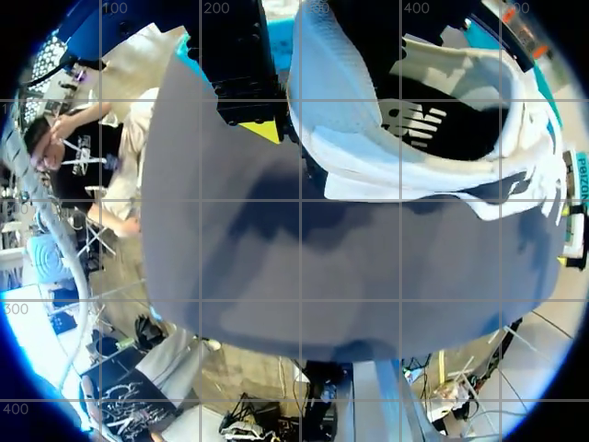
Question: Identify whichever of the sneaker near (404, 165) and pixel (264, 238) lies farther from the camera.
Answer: pixel (264, 238)

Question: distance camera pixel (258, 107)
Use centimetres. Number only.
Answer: 7.6

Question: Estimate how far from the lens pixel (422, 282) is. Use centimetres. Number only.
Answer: 31.0

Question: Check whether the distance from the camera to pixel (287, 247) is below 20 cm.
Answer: Nope

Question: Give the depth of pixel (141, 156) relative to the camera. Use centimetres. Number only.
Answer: 86.0

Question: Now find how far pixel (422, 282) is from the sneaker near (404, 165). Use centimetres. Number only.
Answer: 35.3

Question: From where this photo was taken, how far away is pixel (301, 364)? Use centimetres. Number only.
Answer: 82.0

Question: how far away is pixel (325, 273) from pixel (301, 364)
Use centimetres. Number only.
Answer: 83.2

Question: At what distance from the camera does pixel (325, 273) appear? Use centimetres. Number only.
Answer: 34.5

